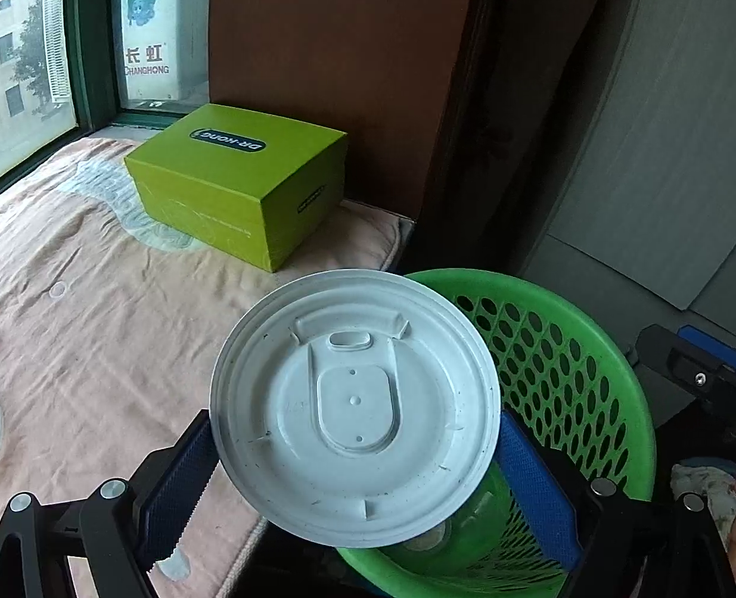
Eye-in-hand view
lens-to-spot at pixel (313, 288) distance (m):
0.130
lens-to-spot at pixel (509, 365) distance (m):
0.353
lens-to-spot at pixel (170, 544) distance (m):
0.064
